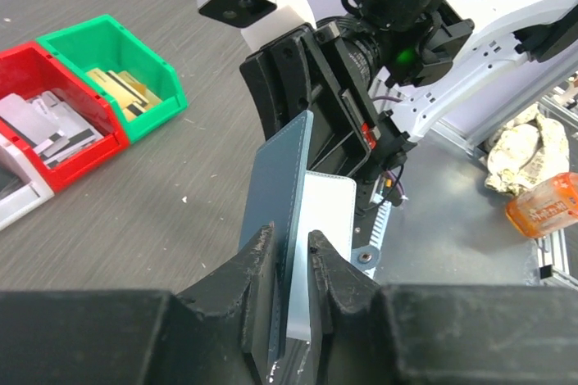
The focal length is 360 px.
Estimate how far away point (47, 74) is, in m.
0.495
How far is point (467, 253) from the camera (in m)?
0.708
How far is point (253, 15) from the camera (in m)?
0.235
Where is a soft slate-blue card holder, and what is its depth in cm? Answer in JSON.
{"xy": [276, 184], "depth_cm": 16.9}
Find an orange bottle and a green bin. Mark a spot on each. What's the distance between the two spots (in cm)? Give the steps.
Orange bottle: at (564, 200), depth ≈ 70.1 cm
Green bin: at (96, 44), depth ≈ 55.4 cm
Offset in the image plane ≈ 88.8 cm
Depth offset = 70.1 - 55.4 = 14.7 cm
Distance = √(offset in the image plane² + depth offset²) = √(88.8² + 14.7²) = 90.0 cm
